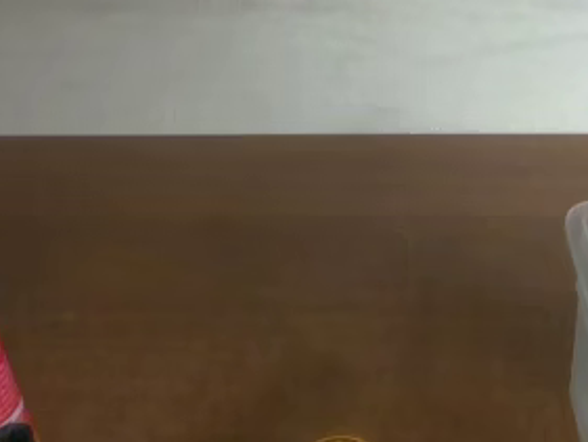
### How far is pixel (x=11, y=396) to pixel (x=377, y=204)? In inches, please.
13.3 in

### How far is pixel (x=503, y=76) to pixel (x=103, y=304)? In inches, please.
15.3 in

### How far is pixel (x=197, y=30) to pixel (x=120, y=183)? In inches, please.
6.2 in

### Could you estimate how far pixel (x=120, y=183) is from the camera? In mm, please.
601 mm

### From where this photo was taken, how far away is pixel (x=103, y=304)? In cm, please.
44.2 cm

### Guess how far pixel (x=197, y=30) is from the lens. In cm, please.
63.2 cm

